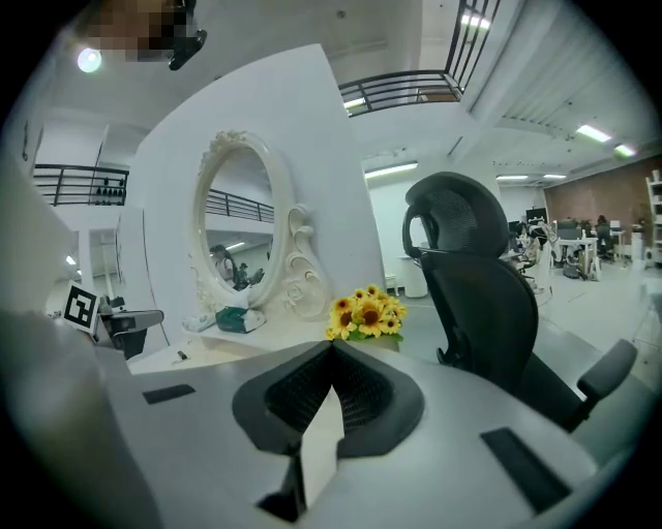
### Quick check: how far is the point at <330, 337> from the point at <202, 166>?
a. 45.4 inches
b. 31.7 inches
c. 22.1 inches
b

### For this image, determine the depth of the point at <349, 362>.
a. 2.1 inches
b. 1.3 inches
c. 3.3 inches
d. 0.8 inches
c

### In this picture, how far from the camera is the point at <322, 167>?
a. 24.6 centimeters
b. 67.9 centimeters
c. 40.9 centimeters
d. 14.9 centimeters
c

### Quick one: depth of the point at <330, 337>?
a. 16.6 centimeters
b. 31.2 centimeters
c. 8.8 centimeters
b

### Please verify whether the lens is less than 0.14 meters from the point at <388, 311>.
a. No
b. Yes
a

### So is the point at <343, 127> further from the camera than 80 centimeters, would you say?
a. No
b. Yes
a

